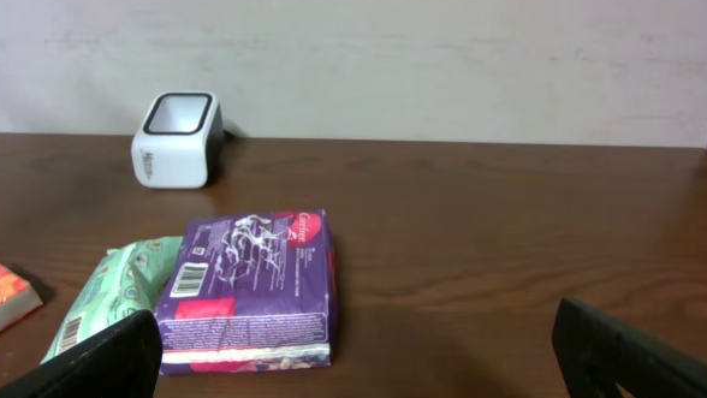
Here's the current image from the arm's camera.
The camera depth at pixel x=384, y=337 is 29.4 cm.
From the viewpoint of this photo, pixel x=35, y=212 is 42.6 cm away.
In the depth comparison of pixel x=232, y=17 and pixel x=664, y=248, the closer one is pixel x=664, y=248.
